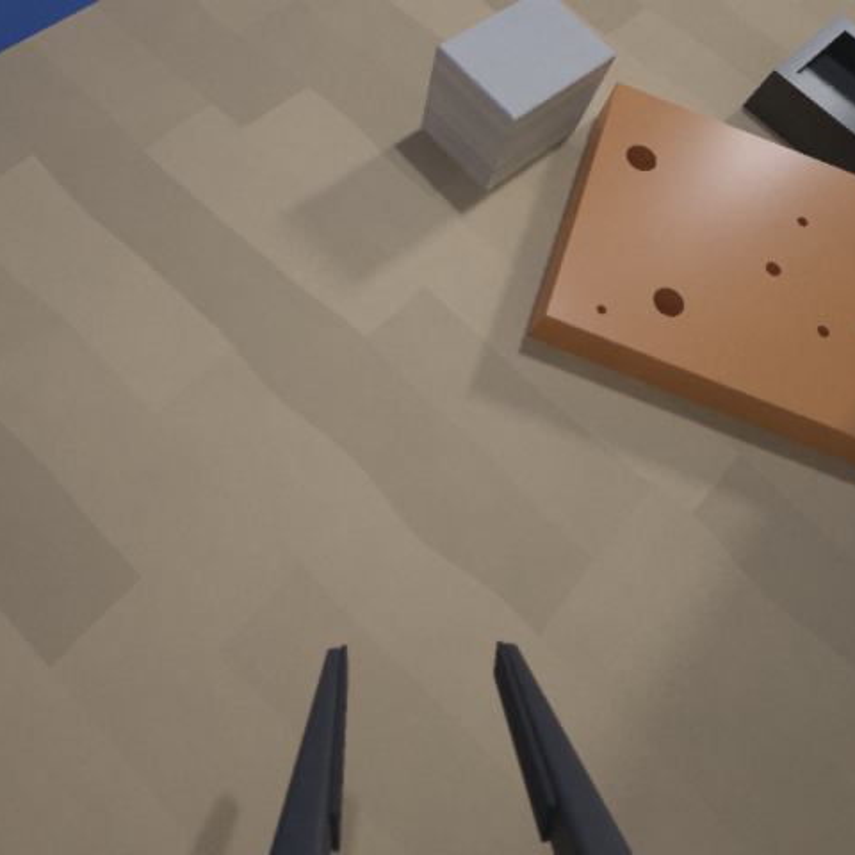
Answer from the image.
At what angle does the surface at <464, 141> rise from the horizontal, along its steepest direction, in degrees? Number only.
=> 90
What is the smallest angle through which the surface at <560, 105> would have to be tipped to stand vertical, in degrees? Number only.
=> 0
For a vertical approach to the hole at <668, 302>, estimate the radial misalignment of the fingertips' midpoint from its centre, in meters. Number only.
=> 0.169
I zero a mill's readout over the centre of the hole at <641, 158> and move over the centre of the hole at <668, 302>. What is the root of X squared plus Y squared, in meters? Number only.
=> 0.074
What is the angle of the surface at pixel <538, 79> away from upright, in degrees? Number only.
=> 90
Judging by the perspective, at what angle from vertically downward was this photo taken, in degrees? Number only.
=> 19
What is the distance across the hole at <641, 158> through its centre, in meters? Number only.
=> 0.015
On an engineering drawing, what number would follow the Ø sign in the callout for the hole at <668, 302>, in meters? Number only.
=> 0.014
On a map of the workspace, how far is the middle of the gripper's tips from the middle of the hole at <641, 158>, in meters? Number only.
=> 0.228
